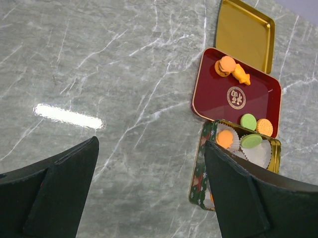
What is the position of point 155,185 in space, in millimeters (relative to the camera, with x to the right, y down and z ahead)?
(-6, 126, 366)

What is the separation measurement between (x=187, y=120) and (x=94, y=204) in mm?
238

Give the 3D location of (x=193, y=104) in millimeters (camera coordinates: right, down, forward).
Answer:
(71, -30, 406)

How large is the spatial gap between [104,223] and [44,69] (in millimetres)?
283

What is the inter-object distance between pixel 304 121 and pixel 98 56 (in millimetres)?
560

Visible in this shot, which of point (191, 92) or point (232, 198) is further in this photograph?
point (191, 92)

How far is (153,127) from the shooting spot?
383 mm

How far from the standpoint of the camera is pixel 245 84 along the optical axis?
18.83 inches

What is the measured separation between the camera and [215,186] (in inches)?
4.73

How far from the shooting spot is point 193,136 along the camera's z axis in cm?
41.0

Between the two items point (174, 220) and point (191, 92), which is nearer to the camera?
point (174, 220)

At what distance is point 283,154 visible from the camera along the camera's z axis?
488 millimetres

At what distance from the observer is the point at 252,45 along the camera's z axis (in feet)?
1.686

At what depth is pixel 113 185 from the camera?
0.341 meters

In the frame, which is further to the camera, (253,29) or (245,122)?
(253,29)

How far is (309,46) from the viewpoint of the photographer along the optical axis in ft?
1.964

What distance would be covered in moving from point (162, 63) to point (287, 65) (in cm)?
38.4
